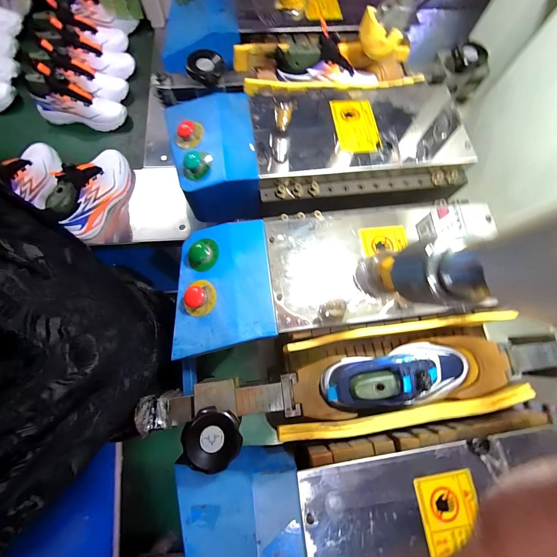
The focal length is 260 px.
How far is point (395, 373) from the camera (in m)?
0.370
